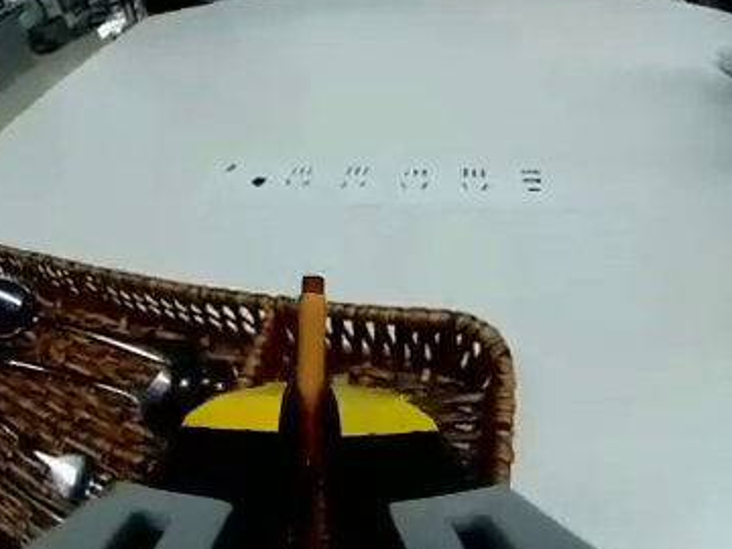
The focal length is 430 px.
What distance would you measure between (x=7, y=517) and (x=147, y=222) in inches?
9.21

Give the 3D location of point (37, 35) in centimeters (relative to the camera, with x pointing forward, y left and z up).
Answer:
(333.9, 378.6, 268.0)

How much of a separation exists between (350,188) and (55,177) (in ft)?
1.024

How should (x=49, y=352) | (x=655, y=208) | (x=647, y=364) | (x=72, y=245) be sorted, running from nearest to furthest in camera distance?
(x=647, y=364), (x=49, y=352), (x=655, y=208), (x=72, y=245)

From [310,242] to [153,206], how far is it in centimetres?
13.8

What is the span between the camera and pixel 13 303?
0.215 m

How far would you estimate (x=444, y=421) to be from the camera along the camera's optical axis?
0.181m

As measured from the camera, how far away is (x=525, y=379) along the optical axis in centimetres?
19.5

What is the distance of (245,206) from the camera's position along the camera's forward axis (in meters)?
0.292

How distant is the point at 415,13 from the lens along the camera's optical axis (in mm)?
530

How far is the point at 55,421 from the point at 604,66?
1.895ft

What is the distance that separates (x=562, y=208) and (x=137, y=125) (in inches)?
16.37

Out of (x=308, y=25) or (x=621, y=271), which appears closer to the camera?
(x=621, y=271)

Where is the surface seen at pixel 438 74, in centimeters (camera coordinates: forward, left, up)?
(39.5, -7.8, 19.7)

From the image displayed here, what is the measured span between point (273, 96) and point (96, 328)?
28.9 centimetres

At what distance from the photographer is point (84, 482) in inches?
6.24

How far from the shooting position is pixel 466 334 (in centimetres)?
16.6

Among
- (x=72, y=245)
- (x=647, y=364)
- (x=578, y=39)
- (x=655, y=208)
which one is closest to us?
(x=647, y=364)

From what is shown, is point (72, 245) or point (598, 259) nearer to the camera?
point (598, 259)

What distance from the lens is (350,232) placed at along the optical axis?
26.7cm

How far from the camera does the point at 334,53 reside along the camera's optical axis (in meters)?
0.454

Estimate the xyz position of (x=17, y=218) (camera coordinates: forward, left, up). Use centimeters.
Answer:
(31.1, 33.1, 4.1)

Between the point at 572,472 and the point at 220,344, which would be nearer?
the point at 572,472
